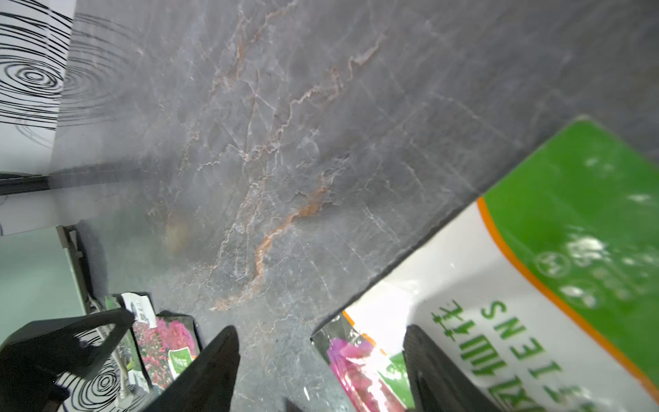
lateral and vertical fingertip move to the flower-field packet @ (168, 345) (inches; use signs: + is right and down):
-7.5, +7.1
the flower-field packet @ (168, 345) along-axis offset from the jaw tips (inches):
4.6
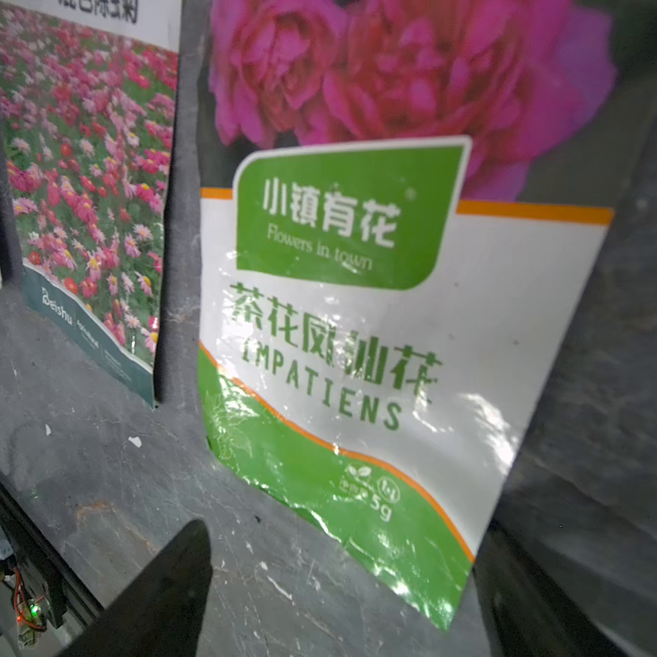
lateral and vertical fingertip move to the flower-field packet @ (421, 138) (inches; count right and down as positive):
+0.6, -3.4
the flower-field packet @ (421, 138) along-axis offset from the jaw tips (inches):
0.8
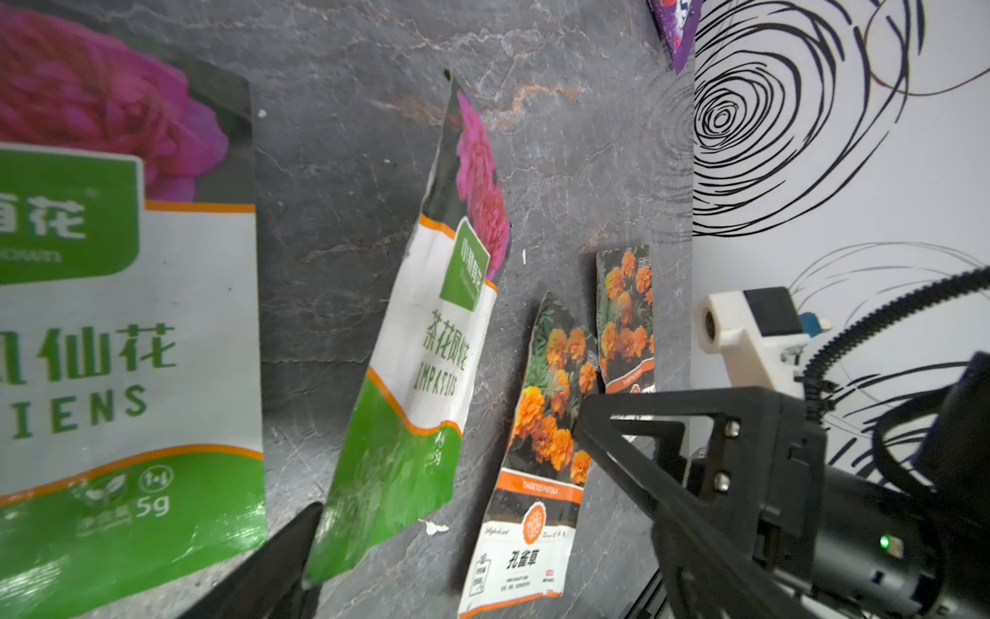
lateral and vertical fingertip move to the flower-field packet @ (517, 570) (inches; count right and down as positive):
+0.6, +5.4
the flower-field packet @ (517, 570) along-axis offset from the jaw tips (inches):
2.3
